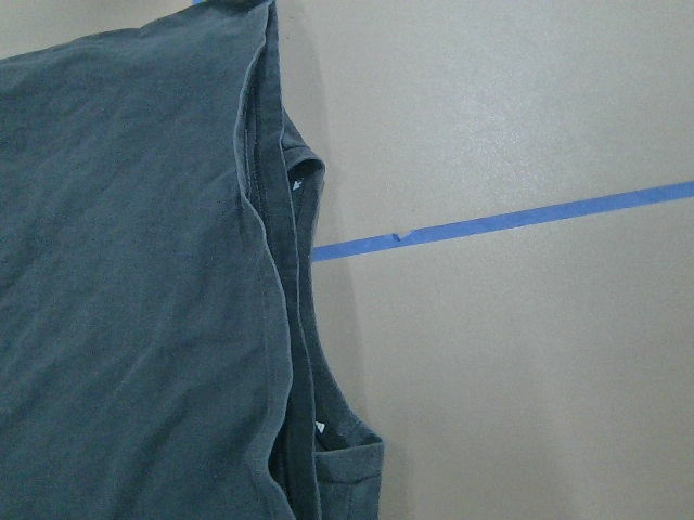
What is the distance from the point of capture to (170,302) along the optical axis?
311 mm

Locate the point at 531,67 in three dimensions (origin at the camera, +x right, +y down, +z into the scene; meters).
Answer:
(0.126, -0.131, 0.343)

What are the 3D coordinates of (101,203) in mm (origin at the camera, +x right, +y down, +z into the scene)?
(-173, -39, 351)

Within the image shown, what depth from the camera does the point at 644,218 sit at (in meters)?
0.29

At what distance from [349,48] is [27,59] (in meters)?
0.28

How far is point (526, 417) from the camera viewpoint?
0.26 metres

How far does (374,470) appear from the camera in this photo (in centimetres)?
25.3

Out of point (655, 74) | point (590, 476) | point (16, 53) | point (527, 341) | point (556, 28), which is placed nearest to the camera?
point (590, 476)

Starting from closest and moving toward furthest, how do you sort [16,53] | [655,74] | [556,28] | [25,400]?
[25,400] → [655,74] → [556,28] → [16,53]

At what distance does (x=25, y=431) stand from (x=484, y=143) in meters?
0.33

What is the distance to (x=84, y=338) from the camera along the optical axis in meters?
0.31

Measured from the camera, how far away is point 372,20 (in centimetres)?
38.4

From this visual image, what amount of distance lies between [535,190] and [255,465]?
225 mm

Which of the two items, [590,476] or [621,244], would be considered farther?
[621,244]

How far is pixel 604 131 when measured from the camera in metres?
0.32

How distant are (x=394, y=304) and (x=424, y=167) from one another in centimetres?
9.5

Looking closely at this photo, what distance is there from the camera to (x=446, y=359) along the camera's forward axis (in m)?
0.28

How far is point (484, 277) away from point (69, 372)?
25.6 centimetres

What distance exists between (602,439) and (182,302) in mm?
245

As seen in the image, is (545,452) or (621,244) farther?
(621,244)

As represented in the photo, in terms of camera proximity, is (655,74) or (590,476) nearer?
(590,476)

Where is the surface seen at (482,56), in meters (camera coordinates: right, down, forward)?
(0.094, -0.142, 0.353)

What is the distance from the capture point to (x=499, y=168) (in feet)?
1.04
